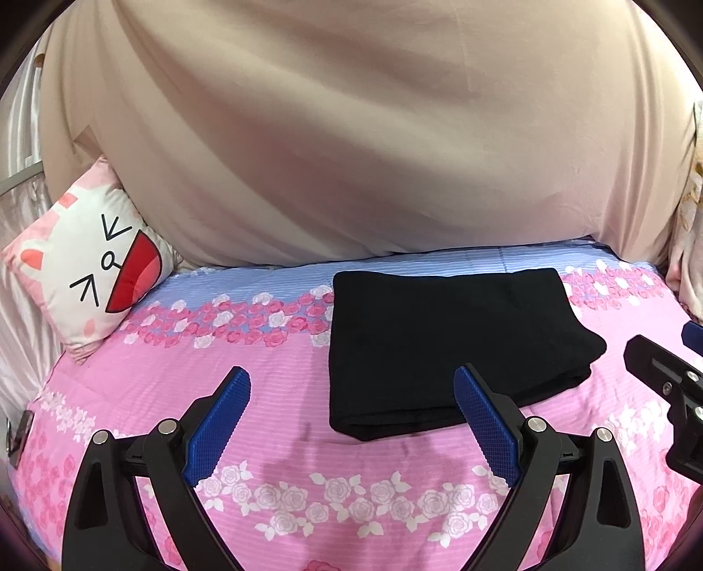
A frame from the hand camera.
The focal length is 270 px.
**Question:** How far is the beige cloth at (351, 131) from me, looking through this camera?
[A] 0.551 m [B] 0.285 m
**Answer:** [B]

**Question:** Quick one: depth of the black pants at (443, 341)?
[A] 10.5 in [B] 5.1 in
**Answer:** [A]

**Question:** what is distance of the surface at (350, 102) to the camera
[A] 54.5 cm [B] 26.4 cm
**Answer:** [B]

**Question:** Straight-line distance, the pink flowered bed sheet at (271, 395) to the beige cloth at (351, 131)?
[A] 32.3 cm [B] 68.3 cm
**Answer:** [A]

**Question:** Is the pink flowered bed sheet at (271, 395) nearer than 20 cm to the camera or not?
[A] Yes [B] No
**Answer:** [B]

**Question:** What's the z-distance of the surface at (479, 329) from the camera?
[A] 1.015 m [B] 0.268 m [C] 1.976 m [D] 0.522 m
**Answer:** [B]

